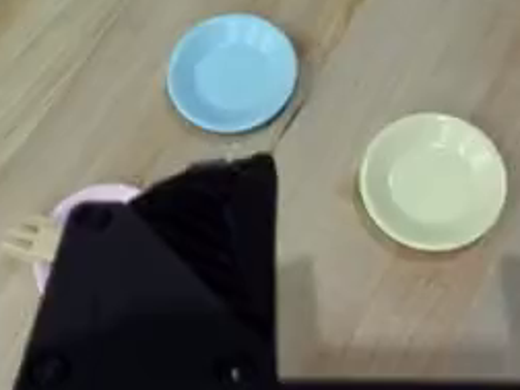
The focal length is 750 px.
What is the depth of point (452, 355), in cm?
38.6
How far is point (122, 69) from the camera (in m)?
0.47
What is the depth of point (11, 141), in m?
0.46
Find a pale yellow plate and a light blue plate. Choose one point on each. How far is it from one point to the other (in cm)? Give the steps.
Pale yellow plate: at (434, 182), depth ≈ 41.9 cm
Light blue plate: at (232, 77), depth ≈ 45.9 cm
Difference across the image ≈ 13.1 cm
Depth difference = 45.9 − 41.9 = 4.0 cm
Straight-line distance = √(difference across the image² + depth difference²) = √(13.1² + 4.0²) = 13.7 cm
